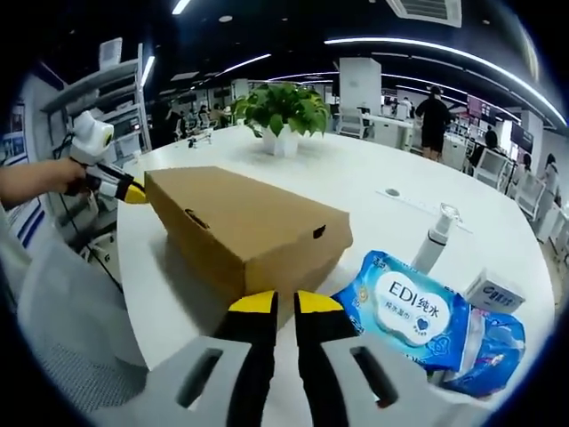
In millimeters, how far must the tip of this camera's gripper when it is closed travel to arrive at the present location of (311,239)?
39

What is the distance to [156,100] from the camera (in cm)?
428.8

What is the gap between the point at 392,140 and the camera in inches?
99.31

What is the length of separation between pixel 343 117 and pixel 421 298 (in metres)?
3.49

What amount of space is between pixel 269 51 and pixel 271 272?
19.627 ft

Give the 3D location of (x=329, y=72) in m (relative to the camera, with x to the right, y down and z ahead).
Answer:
(1.421, -4.422, 4.695)

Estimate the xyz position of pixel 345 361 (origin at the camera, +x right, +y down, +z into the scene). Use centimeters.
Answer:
(2.1, 5.2, 4.6)

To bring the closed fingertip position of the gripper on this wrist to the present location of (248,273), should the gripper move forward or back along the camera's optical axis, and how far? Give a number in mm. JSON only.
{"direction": "back", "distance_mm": 23}

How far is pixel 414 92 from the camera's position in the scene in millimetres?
4132

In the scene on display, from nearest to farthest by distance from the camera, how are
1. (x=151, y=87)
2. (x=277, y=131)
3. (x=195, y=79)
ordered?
(x=277, y=131) < (x=151, y=87) < (x=195, y=79)

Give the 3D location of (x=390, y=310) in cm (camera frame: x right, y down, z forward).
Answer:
(11.0, 10.5, 15.2)

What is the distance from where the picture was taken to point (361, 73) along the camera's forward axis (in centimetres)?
398.7

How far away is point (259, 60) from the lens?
4.53 meters

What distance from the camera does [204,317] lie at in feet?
0.63

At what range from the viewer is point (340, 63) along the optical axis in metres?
4.13

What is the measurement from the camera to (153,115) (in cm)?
345.2

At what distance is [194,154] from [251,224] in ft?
3.00

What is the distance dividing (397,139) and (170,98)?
21.818 feet

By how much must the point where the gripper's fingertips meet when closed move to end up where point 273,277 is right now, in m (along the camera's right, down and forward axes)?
(-0.019, -0.010, -0.007)

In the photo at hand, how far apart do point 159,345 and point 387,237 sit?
1.290 feet

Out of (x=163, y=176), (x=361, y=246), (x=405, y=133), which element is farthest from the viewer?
(x=405, y=133)

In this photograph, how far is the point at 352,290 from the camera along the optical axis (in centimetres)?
17.1

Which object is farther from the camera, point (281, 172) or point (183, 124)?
point (183, 124)

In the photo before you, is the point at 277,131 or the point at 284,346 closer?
the point at 284,346

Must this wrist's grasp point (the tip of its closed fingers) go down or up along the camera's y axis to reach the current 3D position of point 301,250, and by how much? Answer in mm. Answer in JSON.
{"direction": "up", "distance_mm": 25}

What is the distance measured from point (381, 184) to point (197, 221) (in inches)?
19.43

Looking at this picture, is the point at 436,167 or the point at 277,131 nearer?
the point at 277,131
